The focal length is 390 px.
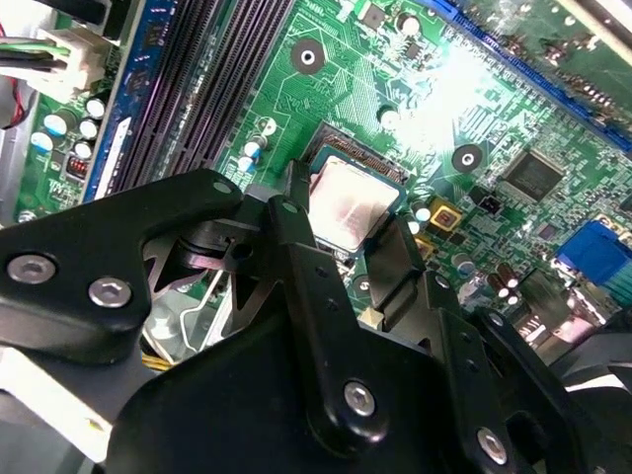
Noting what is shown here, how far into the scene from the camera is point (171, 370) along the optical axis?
6.3 centimetres

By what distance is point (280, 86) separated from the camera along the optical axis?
14.4cm

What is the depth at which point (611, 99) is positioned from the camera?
103 millimetres

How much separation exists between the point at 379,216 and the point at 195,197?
0.078 meters

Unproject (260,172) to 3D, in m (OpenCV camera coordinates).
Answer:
(-0.022, -0.025, 0.161)

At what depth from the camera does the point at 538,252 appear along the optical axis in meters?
0.182

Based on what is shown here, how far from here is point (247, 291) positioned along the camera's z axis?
11.2 cm

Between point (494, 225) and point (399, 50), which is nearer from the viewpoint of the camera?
point (399, 50)

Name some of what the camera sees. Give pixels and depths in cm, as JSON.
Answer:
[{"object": "cpu", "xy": [347, 205], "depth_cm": 15.1}]

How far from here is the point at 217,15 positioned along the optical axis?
12.9cm

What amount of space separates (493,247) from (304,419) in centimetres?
14.6

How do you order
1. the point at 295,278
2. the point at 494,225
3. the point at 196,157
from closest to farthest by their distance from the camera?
the point at 295,278 < the point at 196,157 < the point at 494,225

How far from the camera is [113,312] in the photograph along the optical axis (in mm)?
63

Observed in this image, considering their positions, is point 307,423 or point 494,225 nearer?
point 307,423

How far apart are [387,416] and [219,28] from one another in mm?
128

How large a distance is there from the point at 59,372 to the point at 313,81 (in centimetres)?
12.0

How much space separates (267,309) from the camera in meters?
0.093

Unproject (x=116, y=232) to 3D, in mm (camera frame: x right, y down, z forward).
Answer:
(-40, 0, 78)
